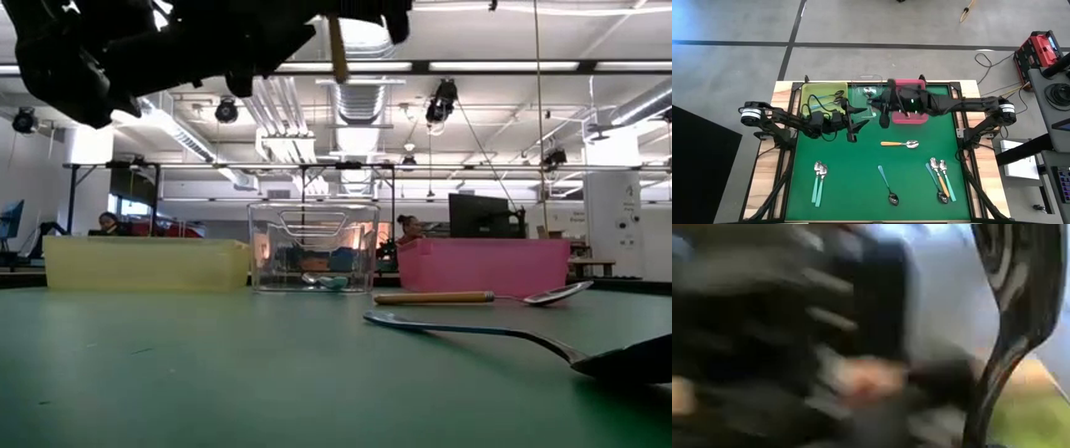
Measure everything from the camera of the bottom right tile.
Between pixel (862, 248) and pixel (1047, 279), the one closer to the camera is pixel (1047, 279).
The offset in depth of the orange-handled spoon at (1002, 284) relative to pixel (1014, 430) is -51 cm.
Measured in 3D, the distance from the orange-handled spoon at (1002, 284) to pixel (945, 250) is 362 cm.
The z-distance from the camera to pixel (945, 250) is 362 cm.
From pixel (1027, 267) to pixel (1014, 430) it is 55 cm.
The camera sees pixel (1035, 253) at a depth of 8 cm.
